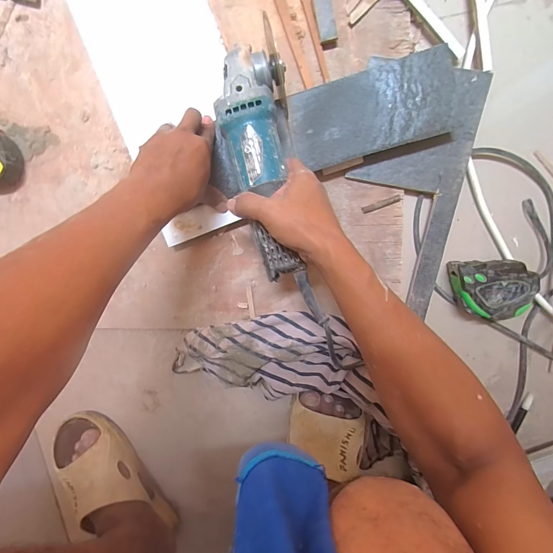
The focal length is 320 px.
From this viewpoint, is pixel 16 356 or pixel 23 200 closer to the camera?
pixel 16 356

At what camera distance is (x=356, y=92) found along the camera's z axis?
381 millimetres

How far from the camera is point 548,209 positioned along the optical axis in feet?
1.38

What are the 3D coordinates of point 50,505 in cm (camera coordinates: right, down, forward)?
(-37.2, 37.6, 52.4)

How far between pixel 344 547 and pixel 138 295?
1.363 feet

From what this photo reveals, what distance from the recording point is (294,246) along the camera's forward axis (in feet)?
1.01

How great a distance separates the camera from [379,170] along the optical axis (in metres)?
0.42

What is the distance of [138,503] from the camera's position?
469mm

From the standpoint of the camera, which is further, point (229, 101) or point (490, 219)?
point (490, 219)

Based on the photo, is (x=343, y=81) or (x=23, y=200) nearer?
(x=343, y=81)

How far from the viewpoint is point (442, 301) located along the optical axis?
45.4 cm

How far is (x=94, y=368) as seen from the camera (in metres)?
0.50

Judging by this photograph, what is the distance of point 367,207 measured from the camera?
0.43 m

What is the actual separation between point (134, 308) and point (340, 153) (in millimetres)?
364

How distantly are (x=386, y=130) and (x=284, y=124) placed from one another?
123 mm

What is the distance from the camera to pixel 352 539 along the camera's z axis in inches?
5.93

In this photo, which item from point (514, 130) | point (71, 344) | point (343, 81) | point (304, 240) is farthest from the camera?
point (514, 130)

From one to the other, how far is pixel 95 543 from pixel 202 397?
0.21 metres

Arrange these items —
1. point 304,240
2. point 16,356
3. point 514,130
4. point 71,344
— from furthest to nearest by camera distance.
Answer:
1. point 514,130
2. point 304,240
3. point 71,344
4. point 16,356

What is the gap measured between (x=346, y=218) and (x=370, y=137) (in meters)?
0.10

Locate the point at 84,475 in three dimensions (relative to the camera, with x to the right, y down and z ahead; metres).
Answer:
(-0.277, 0.287, 0.460)

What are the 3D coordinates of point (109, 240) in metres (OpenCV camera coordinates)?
(-0.126, -0.027, 0.241)

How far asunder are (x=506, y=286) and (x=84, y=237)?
46.8cm
